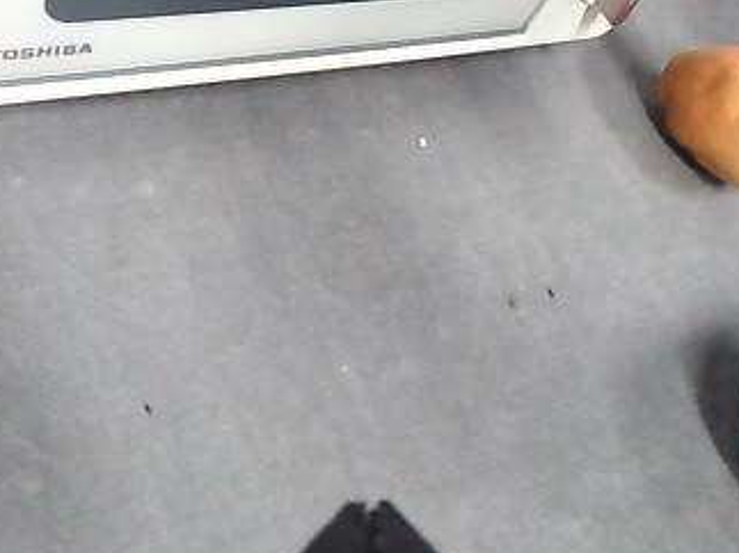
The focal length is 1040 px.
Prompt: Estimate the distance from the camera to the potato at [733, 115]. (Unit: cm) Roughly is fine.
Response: The camera sees the potato at [733, 115] at a depth of 57 cm.

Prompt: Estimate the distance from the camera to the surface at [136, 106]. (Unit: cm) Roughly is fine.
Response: The camera sees the surface at [136, 106] at a depth of 49 cm.

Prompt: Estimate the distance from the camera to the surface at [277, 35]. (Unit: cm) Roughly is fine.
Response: The camera sees the surface at [277, 35] at a depth of 47 cm.

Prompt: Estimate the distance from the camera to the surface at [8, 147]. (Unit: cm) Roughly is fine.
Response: The camera sees the surface at [8, 147] at a depth of 45 cm.

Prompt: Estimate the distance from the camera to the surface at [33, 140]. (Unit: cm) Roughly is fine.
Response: The camera sees the surface at [33, 140] at a depth of 46 cm.

